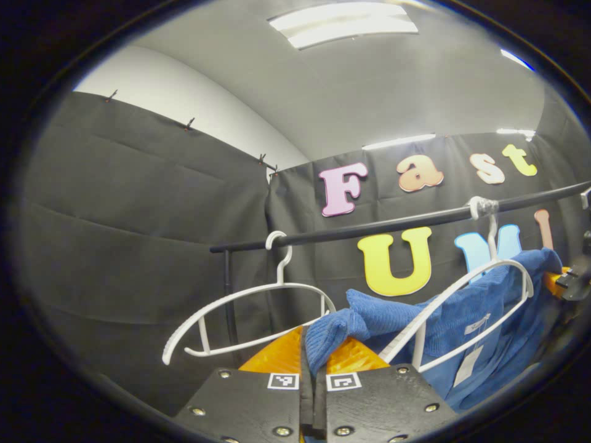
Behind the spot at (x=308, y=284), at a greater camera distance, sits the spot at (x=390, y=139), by 1480 mm.
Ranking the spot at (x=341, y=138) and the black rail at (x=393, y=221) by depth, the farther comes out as the spot at (x=341, y=138).
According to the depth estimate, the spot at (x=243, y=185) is 1166 mm from the camera.
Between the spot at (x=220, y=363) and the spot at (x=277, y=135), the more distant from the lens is the spot at (x=277, y=135).
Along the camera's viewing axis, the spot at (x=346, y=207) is 997 mm out.
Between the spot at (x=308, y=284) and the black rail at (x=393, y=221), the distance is 798 mm.
